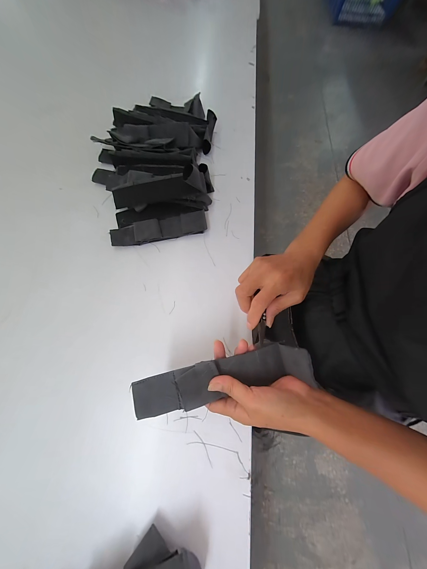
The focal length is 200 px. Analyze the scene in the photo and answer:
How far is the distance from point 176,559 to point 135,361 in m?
0.241

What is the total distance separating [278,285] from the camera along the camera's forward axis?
0.222 m

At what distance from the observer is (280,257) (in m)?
0.257

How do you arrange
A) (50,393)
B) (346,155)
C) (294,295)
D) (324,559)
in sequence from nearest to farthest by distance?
(294,295) → (50,393) → (324,559) → (346,155)

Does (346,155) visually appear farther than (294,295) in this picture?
Yes

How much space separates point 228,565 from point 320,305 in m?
0.379

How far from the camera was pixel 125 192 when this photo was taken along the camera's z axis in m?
0.416

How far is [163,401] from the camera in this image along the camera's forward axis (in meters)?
0.238

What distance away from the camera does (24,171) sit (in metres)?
0.489

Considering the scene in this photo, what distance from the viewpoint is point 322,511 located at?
2.911 feet

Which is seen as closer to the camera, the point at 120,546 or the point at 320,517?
the point at 120,546

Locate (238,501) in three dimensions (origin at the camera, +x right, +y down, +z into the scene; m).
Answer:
(0.036, 0.309, 0.278)

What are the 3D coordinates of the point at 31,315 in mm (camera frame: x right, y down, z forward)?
(-340, 58, 364)

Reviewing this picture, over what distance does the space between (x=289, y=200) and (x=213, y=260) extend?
4.211 ft

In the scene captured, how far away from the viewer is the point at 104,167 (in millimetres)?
488

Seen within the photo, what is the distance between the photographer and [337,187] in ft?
1.031

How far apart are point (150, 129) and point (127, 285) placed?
38.2 cm

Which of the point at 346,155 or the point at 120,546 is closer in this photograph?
the point at 120,546

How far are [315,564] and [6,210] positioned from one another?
5.646 feet

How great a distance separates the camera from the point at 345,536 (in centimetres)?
88.4

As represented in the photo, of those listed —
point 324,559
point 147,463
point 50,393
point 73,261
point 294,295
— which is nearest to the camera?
point 294,295

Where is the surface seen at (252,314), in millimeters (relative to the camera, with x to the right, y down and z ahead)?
(46, 35, 229)

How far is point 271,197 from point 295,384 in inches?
54.42
